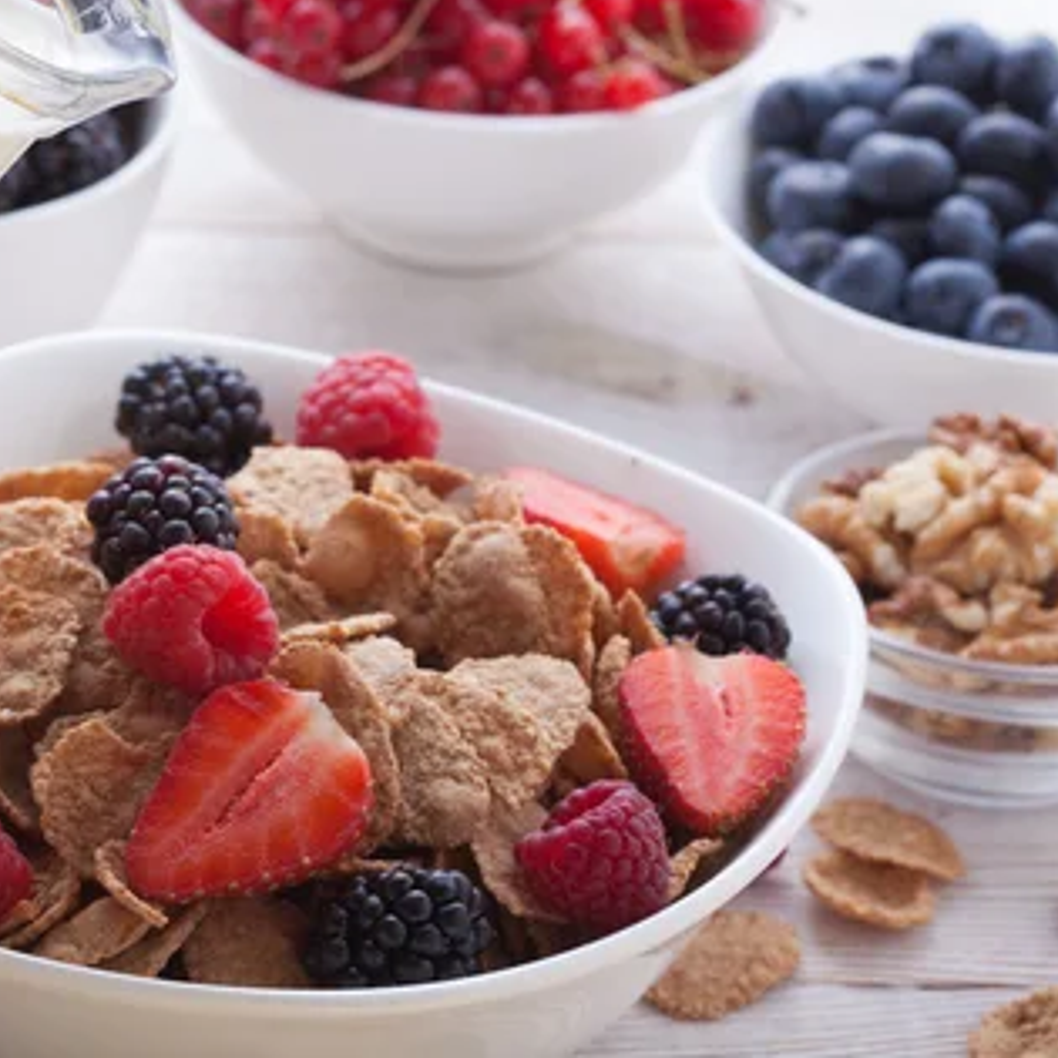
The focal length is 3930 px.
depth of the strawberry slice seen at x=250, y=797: 48.2 centimeters.
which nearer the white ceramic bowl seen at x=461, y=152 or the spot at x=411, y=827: The spot at x=411, y=827.
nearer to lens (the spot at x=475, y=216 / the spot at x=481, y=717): The spot at x=481, y=717.
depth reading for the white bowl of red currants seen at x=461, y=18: 65.4 centimeters.
